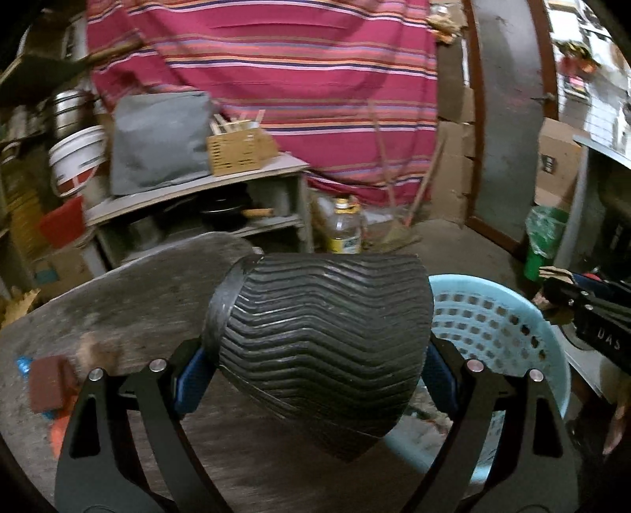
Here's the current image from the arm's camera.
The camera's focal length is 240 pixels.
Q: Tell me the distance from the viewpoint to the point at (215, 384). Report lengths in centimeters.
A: 18.5 cm
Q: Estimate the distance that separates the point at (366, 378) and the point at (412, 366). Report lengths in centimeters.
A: 1.5 cm
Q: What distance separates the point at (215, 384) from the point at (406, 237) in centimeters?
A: 128.2 cm
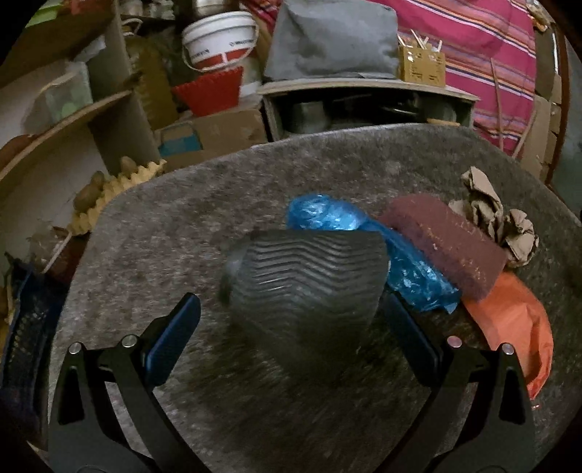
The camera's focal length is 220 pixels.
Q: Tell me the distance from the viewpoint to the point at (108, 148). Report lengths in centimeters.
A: 53.5 cm
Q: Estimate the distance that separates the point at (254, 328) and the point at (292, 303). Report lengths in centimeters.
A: 2.4 cm
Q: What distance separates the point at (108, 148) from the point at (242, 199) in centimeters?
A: 69.0 cm
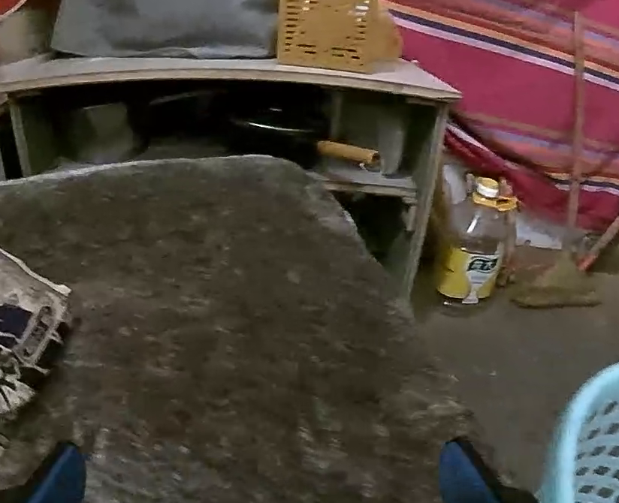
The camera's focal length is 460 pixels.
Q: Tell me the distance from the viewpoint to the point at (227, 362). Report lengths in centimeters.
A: 22.1 cm
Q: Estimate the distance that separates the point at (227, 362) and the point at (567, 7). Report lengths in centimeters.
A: 126.5 cm
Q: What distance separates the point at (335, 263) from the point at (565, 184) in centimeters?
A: 119.1 cm
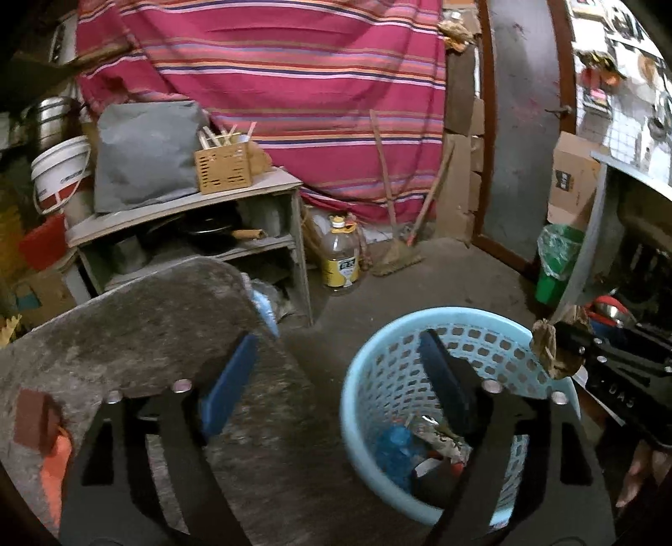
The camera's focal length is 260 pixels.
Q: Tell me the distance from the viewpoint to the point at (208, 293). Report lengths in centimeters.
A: 33.5 cm
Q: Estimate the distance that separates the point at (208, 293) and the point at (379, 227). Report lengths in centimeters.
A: 116.1 cm
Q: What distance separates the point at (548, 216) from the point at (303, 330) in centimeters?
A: 126.5 cm
